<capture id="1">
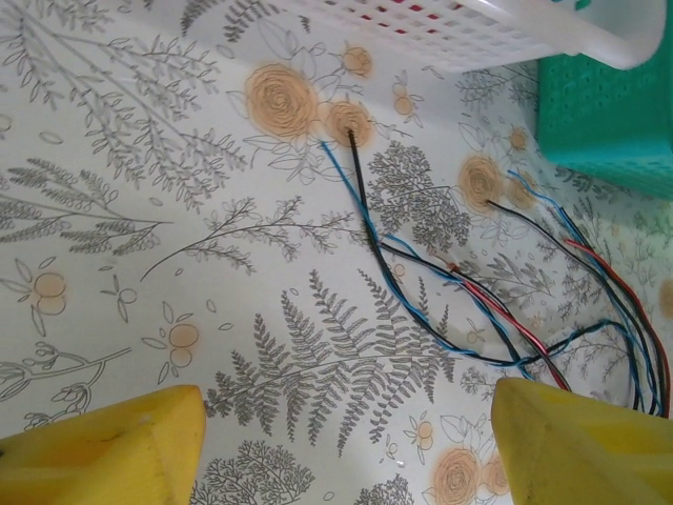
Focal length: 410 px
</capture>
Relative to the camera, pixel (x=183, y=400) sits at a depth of 0.085 m.
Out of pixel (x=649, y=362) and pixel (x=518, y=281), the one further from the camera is pixel (x=649, y=362).
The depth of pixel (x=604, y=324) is 0.336 m.
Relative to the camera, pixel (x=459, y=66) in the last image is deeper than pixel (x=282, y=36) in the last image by 0.033 m.
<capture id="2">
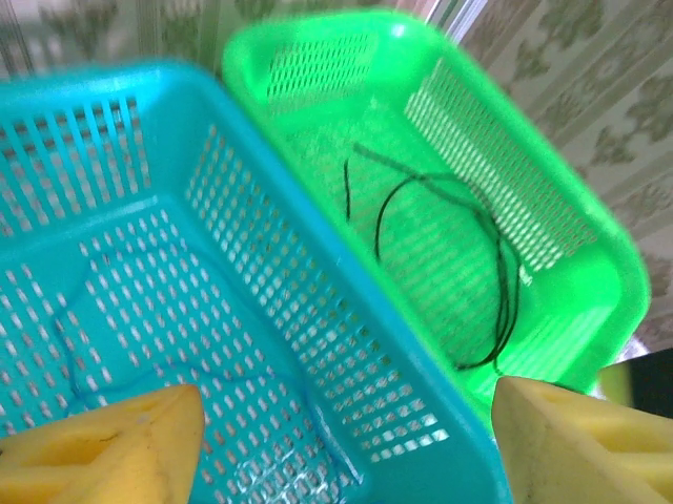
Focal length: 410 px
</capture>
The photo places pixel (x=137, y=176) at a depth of 0.308 m.
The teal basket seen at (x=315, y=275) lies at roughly 0.261 m from the camera.
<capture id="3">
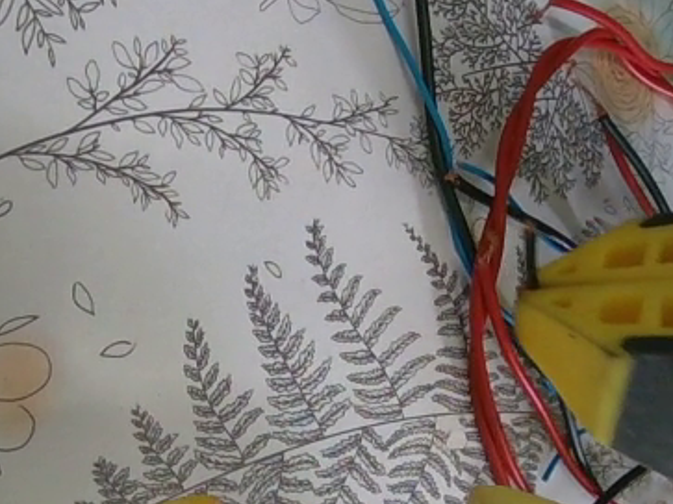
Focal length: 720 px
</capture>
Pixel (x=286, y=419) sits 0.165 m from the camera.
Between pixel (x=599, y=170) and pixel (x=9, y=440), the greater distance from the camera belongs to pixel (x=599, y=170).
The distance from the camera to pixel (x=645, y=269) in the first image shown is 0.372 m.
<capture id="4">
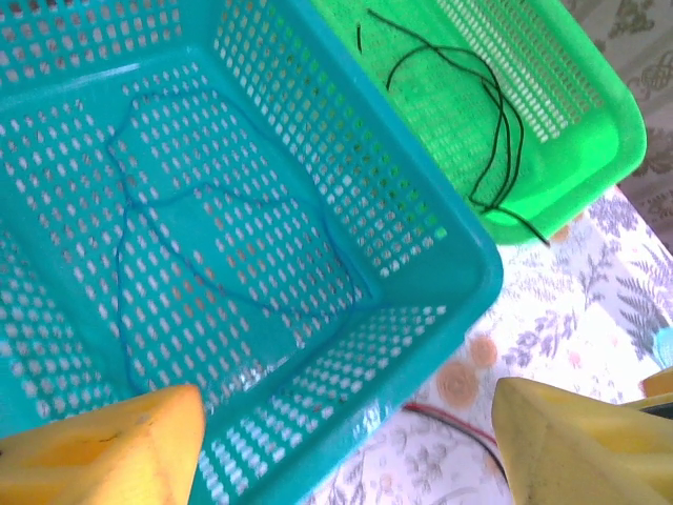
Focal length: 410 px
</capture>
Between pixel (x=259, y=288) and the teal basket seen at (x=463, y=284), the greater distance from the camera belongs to pixel (x=259, y=288).
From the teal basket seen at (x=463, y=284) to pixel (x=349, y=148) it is 0.126 m.
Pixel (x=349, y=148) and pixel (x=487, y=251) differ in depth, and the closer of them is pixel (x=487, y=251).
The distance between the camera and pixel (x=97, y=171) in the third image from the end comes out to 0.285 m.
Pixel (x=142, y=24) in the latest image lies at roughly 0.318 m from the camera.
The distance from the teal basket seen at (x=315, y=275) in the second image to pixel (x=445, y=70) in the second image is 0.302 m.
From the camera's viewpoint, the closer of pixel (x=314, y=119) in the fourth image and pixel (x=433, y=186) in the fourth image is pixel (x=433, y=186) in the fourth image.
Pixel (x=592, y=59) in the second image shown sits 0.441 m from the camera.
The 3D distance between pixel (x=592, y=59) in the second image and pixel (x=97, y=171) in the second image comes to 0.496 m.
